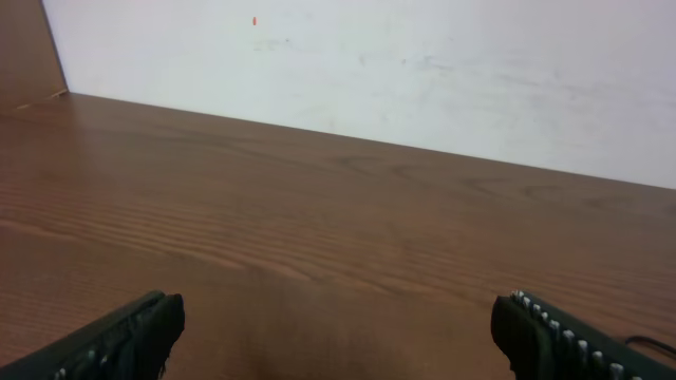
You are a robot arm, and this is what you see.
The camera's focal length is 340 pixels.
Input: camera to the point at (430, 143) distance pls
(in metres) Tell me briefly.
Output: The z-distance from the camera to the point at (430, 143) is 0.612 metres.
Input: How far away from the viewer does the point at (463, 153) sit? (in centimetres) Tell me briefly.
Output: From the viewpoint of this photo, the point at (463, 153) is 61.6 centimetres away.
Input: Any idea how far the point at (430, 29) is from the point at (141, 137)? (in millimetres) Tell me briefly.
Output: The distance from the point at (430, 29) to the point at (141, 137) is 465 millimetres.
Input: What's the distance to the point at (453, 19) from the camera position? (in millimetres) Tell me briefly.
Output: The estimated depth of the point at (453, 19) from the camera is 508 millimetres.
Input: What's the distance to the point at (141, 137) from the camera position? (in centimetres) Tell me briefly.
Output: From where the picture was taken, the point at (141, 137) is about 51.0 centimetres away.
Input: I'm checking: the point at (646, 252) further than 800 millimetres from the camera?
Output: No
